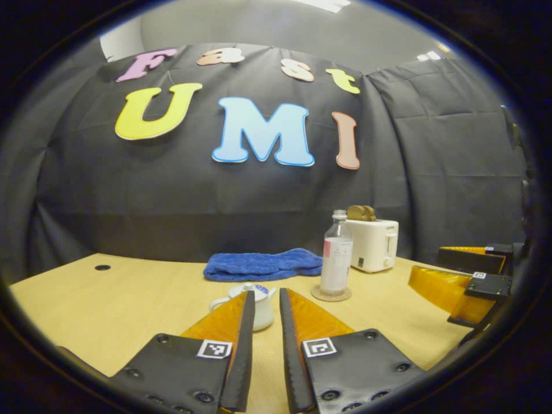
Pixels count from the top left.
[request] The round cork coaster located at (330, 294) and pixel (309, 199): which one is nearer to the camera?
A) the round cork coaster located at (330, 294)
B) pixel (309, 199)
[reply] A)
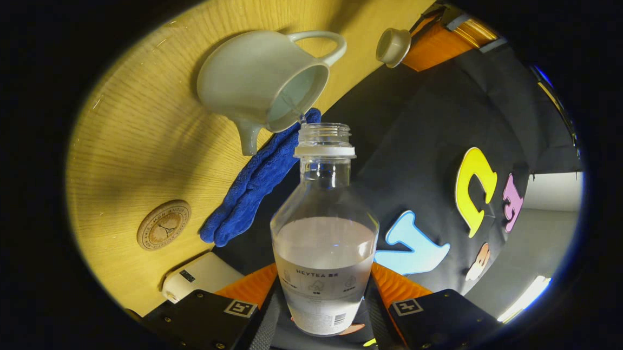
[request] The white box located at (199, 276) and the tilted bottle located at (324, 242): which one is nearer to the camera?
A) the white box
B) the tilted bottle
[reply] B)
